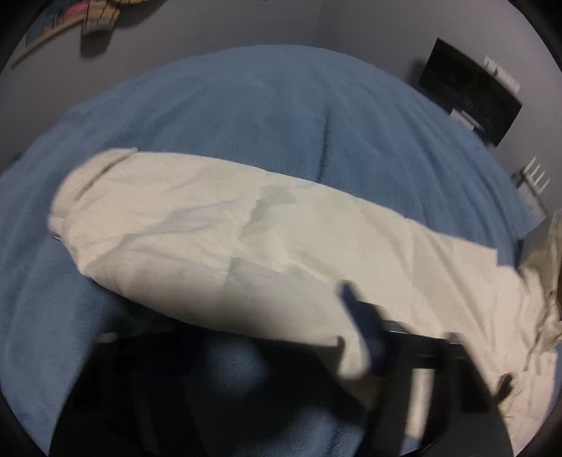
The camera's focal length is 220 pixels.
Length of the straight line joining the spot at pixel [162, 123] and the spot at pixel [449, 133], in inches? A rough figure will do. 28 in
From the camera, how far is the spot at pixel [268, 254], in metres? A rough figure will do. 0.16 m
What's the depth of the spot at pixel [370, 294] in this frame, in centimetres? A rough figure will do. 16 cm
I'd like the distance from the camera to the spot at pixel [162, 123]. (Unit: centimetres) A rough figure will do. 25 cm
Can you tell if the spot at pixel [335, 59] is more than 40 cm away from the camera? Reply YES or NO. YES
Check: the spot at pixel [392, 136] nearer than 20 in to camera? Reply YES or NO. YES
